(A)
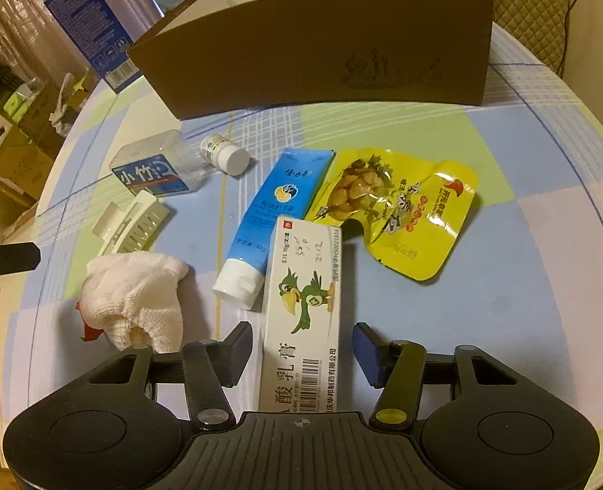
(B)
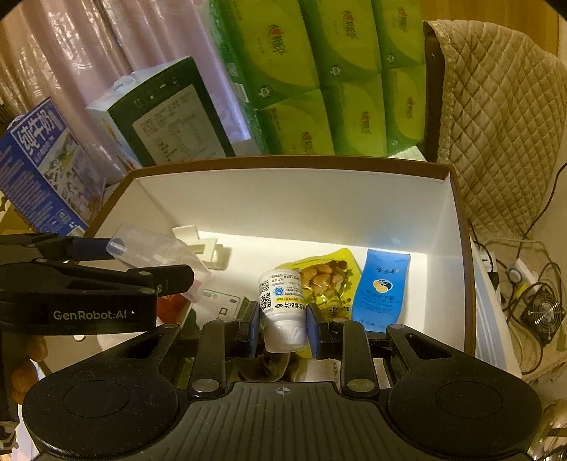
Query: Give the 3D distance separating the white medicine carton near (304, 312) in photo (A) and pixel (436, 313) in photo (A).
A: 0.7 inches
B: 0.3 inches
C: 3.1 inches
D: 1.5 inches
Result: C
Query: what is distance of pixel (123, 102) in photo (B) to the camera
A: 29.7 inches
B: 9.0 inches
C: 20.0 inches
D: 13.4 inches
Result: B
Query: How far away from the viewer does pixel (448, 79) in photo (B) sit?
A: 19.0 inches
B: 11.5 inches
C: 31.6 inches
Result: B
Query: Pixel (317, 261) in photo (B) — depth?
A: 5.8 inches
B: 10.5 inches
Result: B
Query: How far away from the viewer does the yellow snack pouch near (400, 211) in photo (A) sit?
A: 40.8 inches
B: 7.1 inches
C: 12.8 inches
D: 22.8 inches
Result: B
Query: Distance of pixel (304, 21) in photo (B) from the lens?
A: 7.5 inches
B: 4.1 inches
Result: A
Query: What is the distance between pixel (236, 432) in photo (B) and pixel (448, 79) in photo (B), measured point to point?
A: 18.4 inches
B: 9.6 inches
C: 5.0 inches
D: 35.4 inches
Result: A
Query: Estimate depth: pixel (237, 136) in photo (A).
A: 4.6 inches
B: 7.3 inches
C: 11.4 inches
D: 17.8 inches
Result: C
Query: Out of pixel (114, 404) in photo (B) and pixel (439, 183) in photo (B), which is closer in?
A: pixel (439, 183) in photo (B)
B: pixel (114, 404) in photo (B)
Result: B
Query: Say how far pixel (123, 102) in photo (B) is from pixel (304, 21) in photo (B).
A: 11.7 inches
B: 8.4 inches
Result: B
